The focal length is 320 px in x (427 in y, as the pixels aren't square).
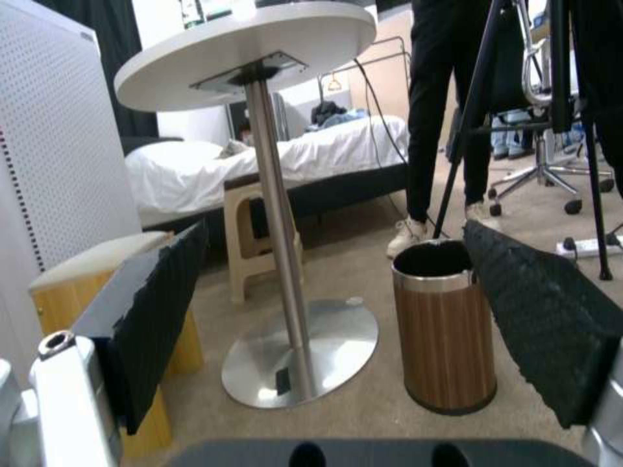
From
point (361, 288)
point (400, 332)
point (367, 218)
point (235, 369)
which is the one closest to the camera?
point (400, 332)

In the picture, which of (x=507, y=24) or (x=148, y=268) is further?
(x=507, y=24)

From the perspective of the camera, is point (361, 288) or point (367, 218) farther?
point (367, 218)

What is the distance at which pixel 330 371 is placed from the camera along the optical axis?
98.9cm

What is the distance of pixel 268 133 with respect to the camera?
1.039 metres

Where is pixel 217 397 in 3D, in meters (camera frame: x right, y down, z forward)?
(-0.308, 0.405, 1.019)

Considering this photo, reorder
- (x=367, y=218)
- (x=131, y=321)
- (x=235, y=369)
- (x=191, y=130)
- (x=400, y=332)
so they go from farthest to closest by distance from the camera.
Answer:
(x=191, y=130) → (x=367, y=218) → (x=235, y=369) → (x=400, y=332) → (x=131, y=321)

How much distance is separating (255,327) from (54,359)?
1.318 meters

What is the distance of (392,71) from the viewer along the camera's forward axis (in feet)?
16.817

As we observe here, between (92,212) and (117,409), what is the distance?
1.369 metres

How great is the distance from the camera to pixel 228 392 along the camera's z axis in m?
1.011

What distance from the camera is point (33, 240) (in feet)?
3.115

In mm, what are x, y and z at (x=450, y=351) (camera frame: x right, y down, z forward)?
(324, 211, 738)

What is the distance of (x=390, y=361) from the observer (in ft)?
3.214

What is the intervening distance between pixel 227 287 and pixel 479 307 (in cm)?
150.1

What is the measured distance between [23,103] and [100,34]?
5.853 ft

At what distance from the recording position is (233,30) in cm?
64.3

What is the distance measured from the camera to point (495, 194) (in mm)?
2043

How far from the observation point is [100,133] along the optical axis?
1286 millimetres

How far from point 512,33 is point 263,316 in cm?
170.3

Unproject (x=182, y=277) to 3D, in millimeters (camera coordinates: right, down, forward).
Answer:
(-44, 12, 106)

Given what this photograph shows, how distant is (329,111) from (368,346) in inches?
108.82
